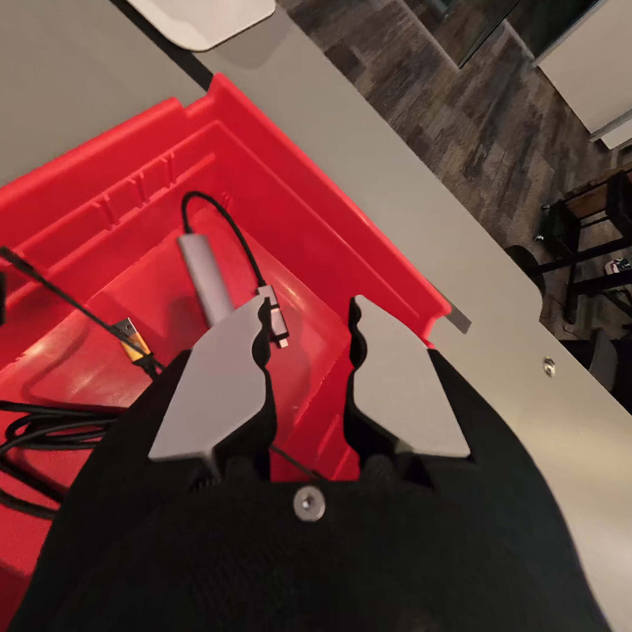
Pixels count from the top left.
Q1. What's the z-distance of the bright red bin at pixel (304, 215) from the camera? Reply in plain English.
A1. The camera sees the bright red bin at pixel (304, 215) at a depth of 8.0in.

Q2. Can you tell how far the silver-grey hub at pixel (205, 271) is from the camera? Reply in plain English.
A2. The estimated depth of the silver-grey hub at pixel (205, 271) from the camera is 8.0in.

Q3. Please give distance of the table at pixel (392, 187) from the bright red bin at pixel (304, 215). Reply in plain English.
A3. The straight-line distance between the table at pixel (392, 187) and the bright red bin at pixel (304, 215) is 8.1in.

Q4. is the table at pixel (392, 187) nearer to camera compared to the point at (232, 446)
Write 1 for yes and 0 for no.
A4. 0

Q5. Distance, the silver-grey hub at pixel (205, 271) to the point at (585, 100)? Reply in plain English.
A5. The vector from the silver-grey hub at pixel (205, 271) to the point at (585, 100) has a length of 162.6in.

Q6. Tell me how far into the scene the point at (305, 165) sits, measured from the camera. Reply in plain English.
A6. The camera is separated from the point at (305, 165) by 6.8in.

Q7. What distance separates the point at (68, 262) from the camera? Reply in plain English.
A7. The point at (68, 262) sits 5.9in from the camera.

